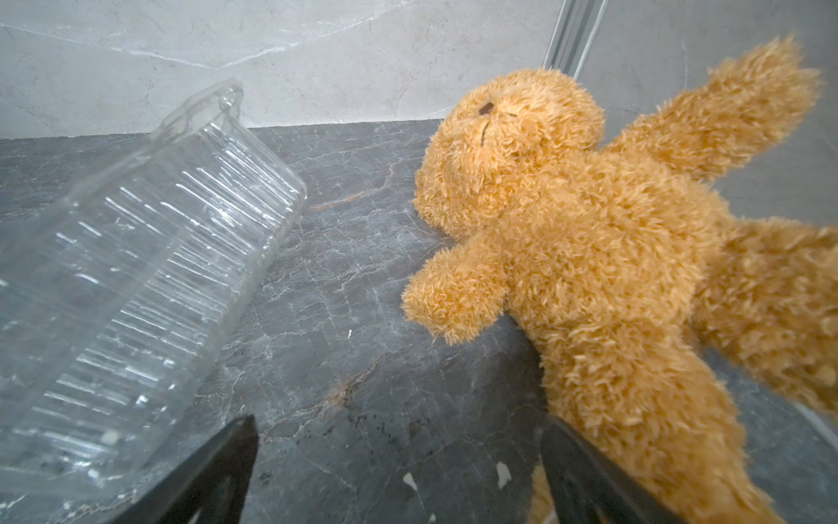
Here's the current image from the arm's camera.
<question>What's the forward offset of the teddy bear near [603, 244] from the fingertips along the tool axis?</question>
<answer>2.7 inches</answer>
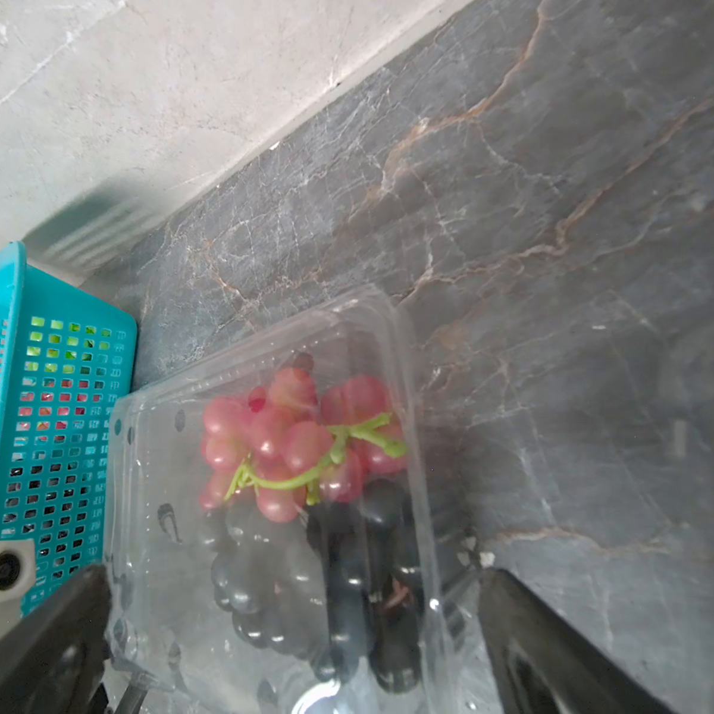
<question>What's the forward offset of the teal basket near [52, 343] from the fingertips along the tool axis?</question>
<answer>8.5 inches</answer>
